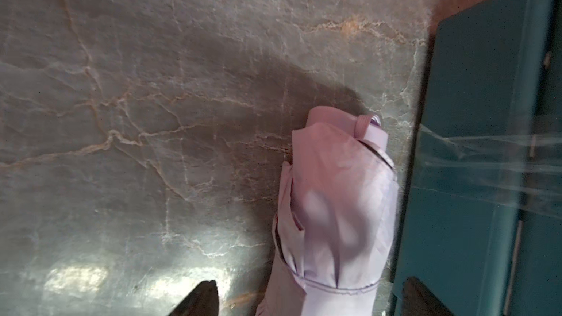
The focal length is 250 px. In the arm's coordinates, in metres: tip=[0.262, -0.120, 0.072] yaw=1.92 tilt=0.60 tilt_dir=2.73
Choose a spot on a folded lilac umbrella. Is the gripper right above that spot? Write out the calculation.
Folded lilac umbrella: at (339, 222)
Where the gripper would land: (292, 270)
Error right in the picture ≈ 0.016 m
Error up in the picture ≈ 0.022 m
Picture right, in the arm's axes = (cos(yaw), sin(yaw)) = (cos(1.92), sin(1.92)) = (-0.342, 0.940)
Picture up, in the arm's axes = (-sin(yaw), cos(yaw)) = (-0.940, -0.342)
Move = error right × picture right + error up × picture up = 0.016 × (-0.342, 0.940) + 0.022 × (-0.940, -0.342) = (-0.026, 0.008) m
Goal = tip + move = (0.262, -0.120) + (-0.026, 0.008) = (0.236, -0.112) m
Length of the move = √((-0.026)² + 0.008²) = 0.027 m
Lined up (within 0.02 m)? 0.027 ≥ 0.02, so no
